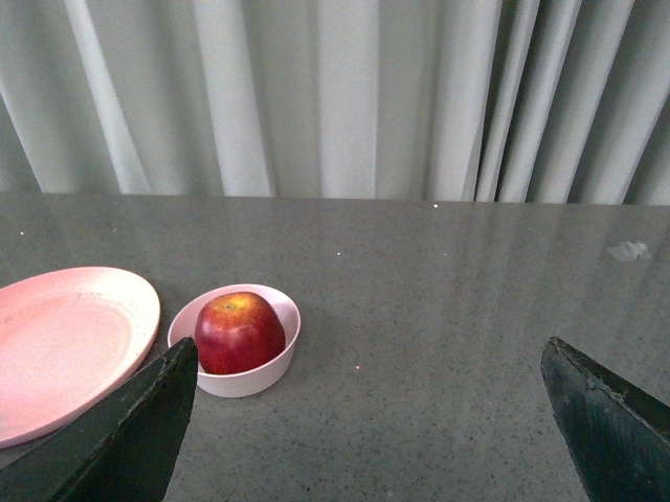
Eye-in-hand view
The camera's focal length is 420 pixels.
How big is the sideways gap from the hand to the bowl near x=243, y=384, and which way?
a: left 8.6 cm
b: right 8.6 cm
a
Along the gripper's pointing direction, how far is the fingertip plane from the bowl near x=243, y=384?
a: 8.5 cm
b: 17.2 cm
b
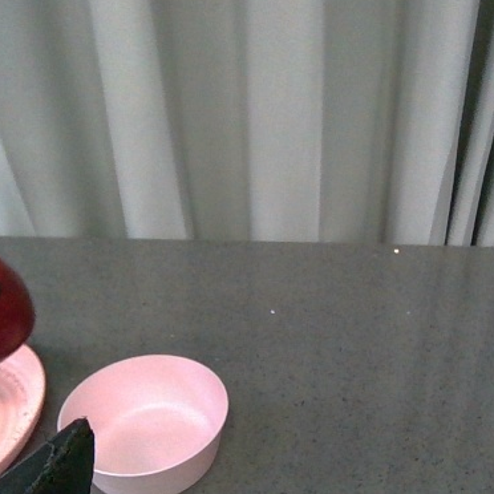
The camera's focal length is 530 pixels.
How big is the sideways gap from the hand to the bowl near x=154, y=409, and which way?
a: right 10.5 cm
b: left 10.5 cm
b
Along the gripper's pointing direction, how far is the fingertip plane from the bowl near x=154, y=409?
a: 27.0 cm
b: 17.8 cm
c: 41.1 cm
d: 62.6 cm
a
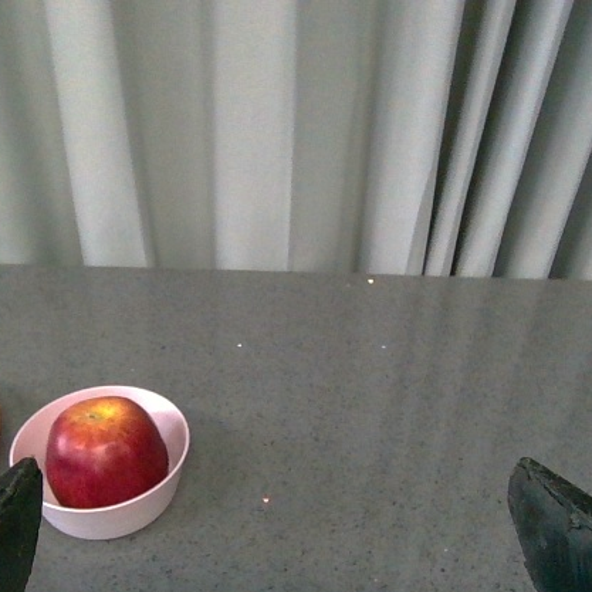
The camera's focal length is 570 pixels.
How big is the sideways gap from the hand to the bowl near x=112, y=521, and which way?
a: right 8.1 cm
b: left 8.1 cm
b
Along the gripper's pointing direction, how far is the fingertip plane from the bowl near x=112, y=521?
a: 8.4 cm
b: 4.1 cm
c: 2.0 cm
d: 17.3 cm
d
